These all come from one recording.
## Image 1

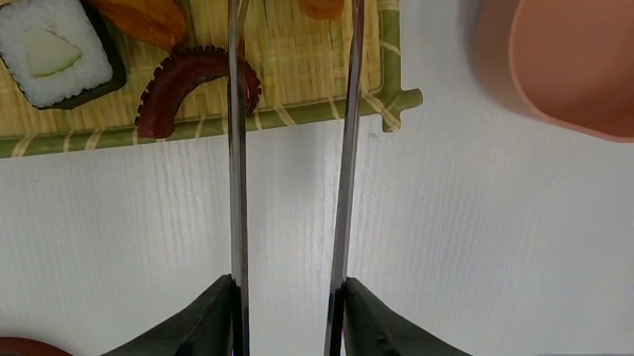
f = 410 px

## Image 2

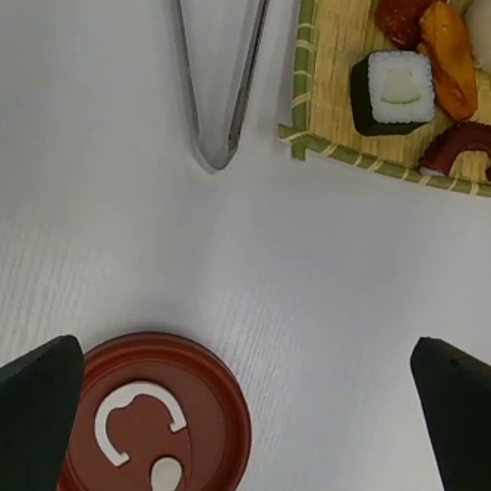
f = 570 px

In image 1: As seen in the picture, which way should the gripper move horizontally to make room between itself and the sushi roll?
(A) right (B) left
A

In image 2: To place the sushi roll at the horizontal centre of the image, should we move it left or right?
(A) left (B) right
A

